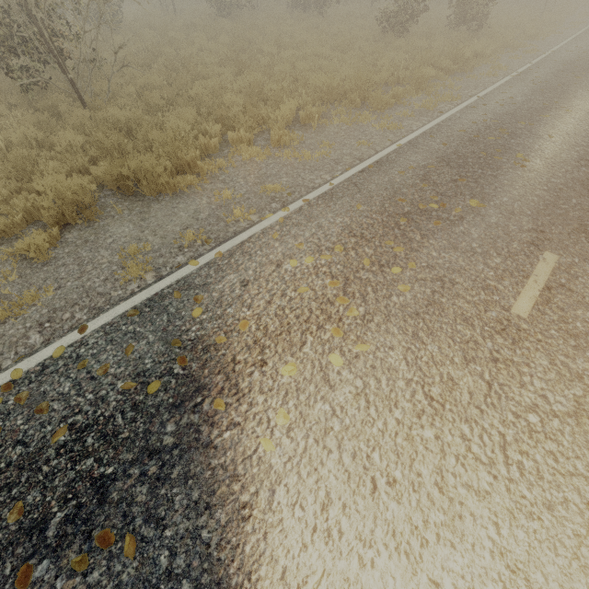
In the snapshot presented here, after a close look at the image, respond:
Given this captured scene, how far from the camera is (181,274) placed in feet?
13.4

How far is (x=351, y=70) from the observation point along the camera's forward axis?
10.4 metres

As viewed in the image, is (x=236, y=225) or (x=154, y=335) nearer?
(x=154, y=335)

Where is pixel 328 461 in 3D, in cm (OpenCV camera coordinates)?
(29, 142, 250)

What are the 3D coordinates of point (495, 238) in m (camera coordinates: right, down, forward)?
(3.04, -0.84, 4.45)

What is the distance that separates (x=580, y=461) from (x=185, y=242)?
528 cm

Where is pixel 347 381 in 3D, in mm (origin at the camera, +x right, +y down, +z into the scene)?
(533, 877, 2969)

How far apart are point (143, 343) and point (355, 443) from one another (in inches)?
97.3

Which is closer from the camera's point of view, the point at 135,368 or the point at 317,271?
the point at 135,368

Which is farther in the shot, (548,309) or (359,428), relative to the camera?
(548,309)

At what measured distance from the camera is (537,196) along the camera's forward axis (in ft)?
17.2

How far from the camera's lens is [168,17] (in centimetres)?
1683

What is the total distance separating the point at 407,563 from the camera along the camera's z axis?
208 cm

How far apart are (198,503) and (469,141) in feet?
27.6

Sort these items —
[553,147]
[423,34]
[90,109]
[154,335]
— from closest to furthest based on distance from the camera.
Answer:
[154,335] < [553,147] < [90,109] < [423,34]

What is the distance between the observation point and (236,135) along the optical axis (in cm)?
696

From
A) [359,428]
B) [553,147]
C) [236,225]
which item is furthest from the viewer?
[553,147]

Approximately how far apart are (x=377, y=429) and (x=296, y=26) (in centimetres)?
2087

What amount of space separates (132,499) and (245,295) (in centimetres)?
225

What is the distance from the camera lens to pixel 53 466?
250cm

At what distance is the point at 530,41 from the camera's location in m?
15.6

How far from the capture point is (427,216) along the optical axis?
15.9ft
